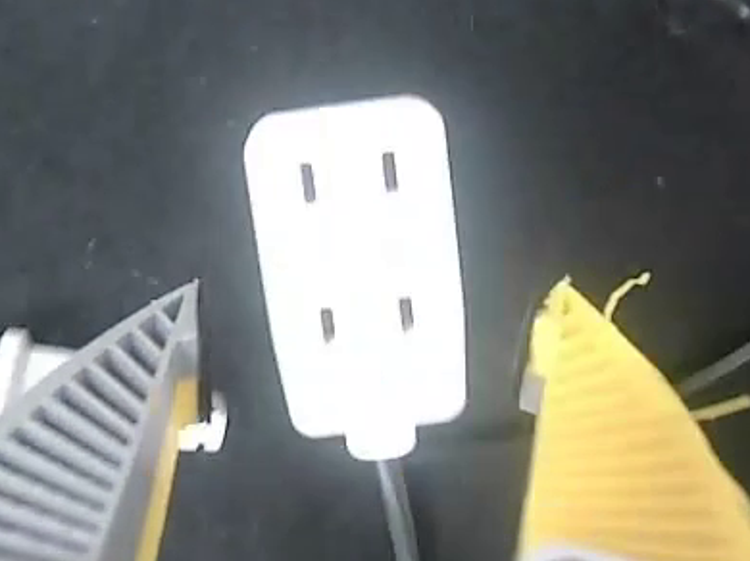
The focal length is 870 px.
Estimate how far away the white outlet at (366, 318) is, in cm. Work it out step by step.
Real size ~ 5.4 cm
Edge pixels: (339, 105), (385, 459)
Size in pixels = sqrt((385 - 339)**2 + (459 - 105)**2) = 357 px
Depth = focal length * real size / size in pixels = 870 * 5.4 / 357 = 13.2 cm
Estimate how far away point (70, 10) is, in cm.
14.2
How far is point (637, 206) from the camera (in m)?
0.14
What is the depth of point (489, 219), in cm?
14.3
